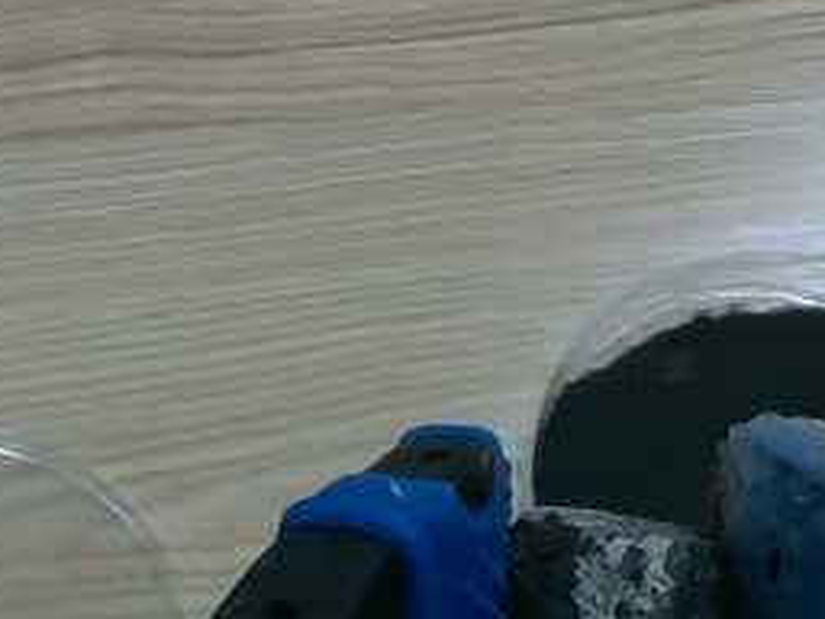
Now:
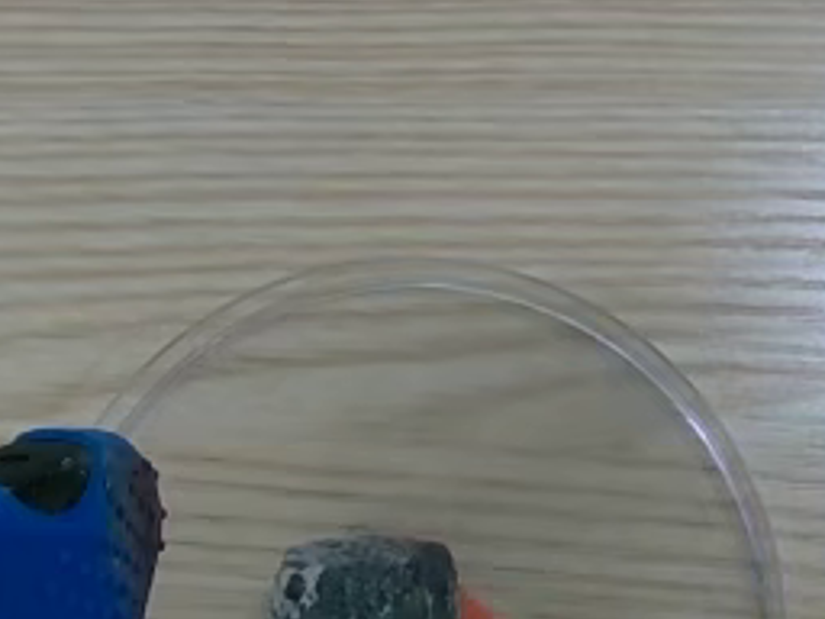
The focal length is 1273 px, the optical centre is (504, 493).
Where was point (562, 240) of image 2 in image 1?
[20, 405]
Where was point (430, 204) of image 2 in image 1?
out of view
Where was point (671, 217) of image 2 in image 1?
[101, 378]
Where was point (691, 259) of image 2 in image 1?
[118, 405]
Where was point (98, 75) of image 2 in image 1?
out of view
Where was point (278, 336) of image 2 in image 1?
out of view
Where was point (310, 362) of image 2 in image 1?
out of view
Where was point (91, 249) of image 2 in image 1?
out of view
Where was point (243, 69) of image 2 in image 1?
out of view
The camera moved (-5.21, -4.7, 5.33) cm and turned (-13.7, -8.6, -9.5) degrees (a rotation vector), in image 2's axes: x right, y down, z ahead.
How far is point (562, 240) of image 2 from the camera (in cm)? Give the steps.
Same point in image 1: (20, 405)
Lens distortion: small
Without the rotation = (20, 405) rotated by (13.7, 8.6, 9.5) degrees = (255, 34)
Shift in x = 255 - 562 = -307 px
Pixels from centre = 255 - 504 = -249 px
Depth = (focal length * move right - pixels from centre * move ahead) / shift = (1273 * (-5.21) - (-249) * 5.33) / (-307) = (-6632.33 - (-1327.17)) / (-307) = -5305.16 / (-307) = 17.3 cm
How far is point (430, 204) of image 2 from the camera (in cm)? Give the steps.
Same point in image 1: out of view, so can't triangulate
Depth by eye ≈ 17.3 cm
